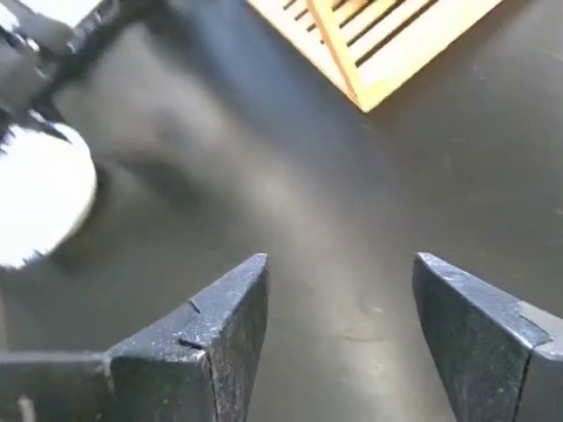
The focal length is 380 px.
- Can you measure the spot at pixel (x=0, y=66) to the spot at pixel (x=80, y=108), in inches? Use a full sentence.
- The 3D distance between the spot at pixel (x=0, y=66) and the spot at pixel (x=80, y=108) comes to 8.5in.
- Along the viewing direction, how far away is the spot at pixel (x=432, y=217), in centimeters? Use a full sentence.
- The range from the camera to the spot at pixel (x=432, y=217) is 28.3cm.
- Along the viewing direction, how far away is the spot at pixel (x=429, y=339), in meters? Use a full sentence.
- The spot at pixel (x=429, y=339) sits 0.093m from the camera.
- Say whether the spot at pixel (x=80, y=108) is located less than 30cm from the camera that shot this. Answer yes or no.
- No.
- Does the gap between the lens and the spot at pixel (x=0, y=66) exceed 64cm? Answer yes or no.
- No.
